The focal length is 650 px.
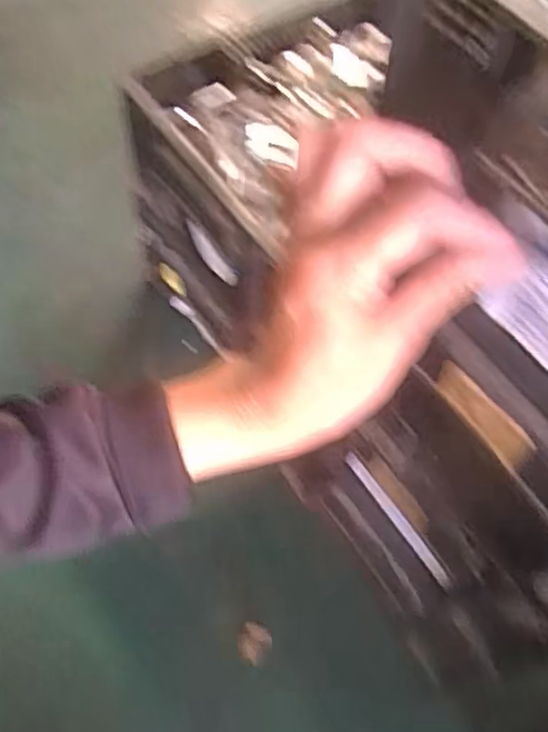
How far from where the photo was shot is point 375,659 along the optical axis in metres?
0.520

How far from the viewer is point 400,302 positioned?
0.260 metres

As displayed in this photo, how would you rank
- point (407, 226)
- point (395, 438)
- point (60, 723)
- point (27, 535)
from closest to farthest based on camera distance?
point (407, 226), point (27, 535), point (395, 438), point (60, 723)

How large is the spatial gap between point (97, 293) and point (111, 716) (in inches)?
16.52

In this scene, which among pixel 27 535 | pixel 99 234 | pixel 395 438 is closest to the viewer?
pixel 27 535

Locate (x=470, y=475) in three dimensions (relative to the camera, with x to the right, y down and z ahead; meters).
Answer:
(0.107, 0.063, 0.363)

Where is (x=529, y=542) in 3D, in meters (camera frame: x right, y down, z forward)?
(0.132, 0.094, 0.340)

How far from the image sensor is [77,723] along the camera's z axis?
480 mm

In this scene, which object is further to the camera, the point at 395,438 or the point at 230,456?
the point at 395,438

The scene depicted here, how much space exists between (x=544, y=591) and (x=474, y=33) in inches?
9.85

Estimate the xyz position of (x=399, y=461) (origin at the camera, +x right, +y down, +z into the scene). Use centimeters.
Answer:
(7.3, 6.0, 38.8)

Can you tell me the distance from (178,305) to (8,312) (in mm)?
195

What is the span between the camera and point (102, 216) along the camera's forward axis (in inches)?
29.05

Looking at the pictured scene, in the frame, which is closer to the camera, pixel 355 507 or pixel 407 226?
pixel 407 226

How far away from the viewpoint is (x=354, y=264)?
24.1 centimetres

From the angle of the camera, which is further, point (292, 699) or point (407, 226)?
point (292, 699)

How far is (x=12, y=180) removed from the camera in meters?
0.747

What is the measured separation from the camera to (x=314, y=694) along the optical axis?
50.7cm

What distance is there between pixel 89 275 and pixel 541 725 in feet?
1.938

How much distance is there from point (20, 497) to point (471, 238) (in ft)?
0.674

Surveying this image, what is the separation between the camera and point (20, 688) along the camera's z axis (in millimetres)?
484

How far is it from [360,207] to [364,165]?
14 mm

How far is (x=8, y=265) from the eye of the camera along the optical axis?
0.705 m
